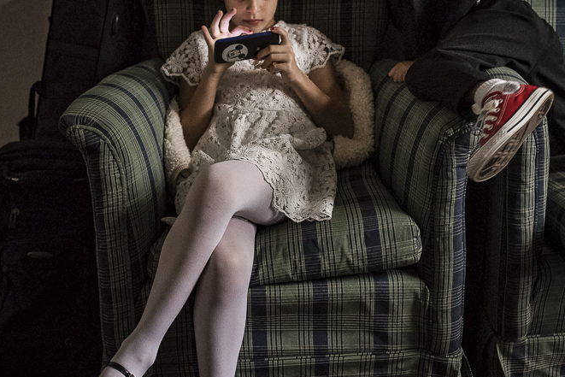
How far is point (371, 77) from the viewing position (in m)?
1.83

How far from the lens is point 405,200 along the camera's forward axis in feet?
4.78

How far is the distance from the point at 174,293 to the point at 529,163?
749 mm

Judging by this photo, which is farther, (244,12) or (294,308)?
(244,12)

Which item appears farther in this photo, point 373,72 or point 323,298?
point 373,72

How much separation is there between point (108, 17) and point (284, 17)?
18.3 inches

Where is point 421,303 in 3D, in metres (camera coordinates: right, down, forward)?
(0.28, 0.24, 1.38)

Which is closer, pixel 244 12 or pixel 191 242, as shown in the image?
pixel 191 242

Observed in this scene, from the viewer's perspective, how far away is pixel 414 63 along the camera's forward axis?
148 cm

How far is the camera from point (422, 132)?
4.55 ft

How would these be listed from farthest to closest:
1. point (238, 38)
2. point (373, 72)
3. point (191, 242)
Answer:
point (373, 72) → point (238, 38) → point (191, 242)

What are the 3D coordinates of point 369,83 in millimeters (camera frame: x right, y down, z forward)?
(222, -268, 1720)

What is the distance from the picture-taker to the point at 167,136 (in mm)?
1562

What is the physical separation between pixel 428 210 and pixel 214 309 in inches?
18.3

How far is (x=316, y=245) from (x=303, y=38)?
634 millimetres

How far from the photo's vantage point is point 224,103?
1653mm

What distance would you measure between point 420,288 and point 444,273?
0.18 feet

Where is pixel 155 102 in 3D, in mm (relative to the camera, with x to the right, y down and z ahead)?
(-297, -202, 1583)

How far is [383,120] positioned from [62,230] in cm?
80

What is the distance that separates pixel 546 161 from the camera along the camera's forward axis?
1.39m

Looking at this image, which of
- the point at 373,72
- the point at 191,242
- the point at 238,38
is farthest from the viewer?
the point at 373,72

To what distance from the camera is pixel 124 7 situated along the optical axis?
1824 mm

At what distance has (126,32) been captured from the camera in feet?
6.05
